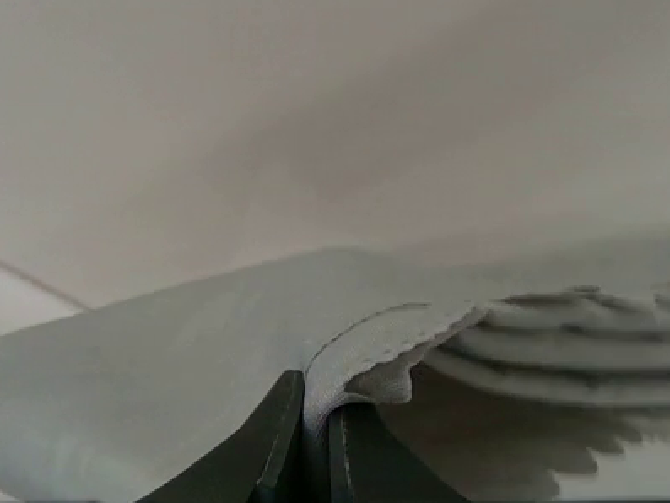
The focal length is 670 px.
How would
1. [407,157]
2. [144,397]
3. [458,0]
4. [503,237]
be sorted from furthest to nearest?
1. [503,237]
2. [407,157]
3. [458,0]
4. [144,397]

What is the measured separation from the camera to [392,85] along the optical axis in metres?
0.418

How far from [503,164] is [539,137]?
0.117ft

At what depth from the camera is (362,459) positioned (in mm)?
90

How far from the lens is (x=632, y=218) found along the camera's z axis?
48.6 cm

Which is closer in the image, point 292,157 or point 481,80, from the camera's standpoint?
point 481,80

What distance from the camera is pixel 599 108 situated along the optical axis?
0.403 m

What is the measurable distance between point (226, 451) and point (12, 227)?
26.49 inches

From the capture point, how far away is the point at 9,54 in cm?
46.2

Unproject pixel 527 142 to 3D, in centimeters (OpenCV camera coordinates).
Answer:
(12.6, -7.1, 44.0)

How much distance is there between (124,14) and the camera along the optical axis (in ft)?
1.343

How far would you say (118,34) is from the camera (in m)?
0.425

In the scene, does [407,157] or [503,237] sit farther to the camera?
[503,237]

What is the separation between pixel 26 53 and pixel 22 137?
0.103 metres

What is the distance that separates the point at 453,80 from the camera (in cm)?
40.6

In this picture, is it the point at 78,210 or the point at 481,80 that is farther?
the point at 78,210

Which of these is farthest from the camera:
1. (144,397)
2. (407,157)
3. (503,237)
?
(503,237)

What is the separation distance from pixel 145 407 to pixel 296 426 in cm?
22.2

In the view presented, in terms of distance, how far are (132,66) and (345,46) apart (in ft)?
0.481

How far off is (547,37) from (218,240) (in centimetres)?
36.3

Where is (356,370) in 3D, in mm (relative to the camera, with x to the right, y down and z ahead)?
(4, 22, 124)

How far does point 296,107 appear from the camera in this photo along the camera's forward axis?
1.486 feet

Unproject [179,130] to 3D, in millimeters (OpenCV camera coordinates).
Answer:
(-114, -88, 498)
